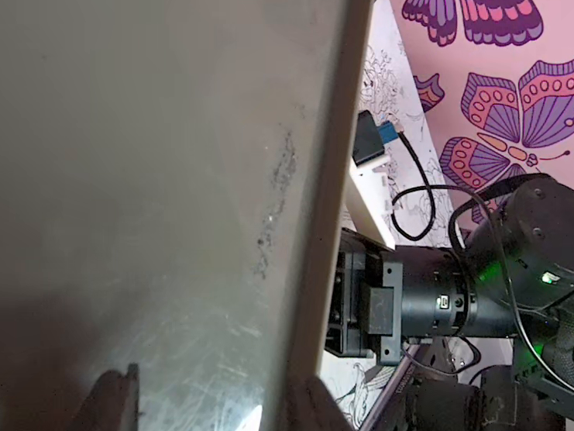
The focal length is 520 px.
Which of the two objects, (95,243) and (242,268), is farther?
(242,268)

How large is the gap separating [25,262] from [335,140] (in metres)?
0.107

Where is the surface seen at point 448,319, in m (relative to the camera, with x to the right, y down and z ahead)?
(0.101, 0.058, 0.375)

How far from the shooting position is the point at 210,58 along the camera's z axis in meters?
0.137

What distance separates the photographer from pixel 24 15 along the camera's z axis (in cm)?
9.6

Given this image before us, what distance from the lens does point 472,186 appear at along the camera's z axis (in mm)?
807

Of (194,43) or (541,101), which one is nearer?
(194,43)

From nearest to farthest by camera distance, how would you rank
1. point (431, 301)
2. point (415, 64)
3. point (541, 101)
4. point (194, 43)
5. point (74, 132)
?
point (74, 132) < point (194, 43) < point (431, 301) < point (541, 101) < point (415, 64)

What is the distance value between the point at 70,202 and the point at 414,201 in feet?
2.023

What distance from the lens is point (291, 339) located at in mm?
154

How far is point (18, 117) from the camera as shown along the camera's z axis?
0.095 meters

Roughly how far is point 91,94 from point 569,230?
321 mm

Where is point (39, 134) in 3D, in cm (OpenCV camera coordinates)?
(-5.0, -1.5, 9.9)

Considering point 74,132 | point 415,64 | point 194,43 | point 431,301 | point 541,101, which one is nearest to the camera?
point 74,132

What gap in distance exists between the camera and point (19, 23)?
0.096 m

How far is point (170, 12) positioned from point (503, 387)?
509 mm

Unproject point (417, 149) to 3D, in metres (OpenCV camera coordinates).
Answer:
(0.166, -0.088, 0.712)

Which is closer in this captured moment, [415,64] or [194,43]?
[194,43]

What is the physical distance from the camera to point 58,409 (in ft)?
0.330

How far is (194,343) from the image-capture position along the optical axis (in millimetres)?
128

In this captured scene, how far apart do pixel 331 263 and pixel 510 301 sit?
0.750 ft

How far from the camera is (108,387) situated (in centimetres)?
9.2

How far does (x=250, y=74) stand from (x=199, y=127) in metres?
0.027
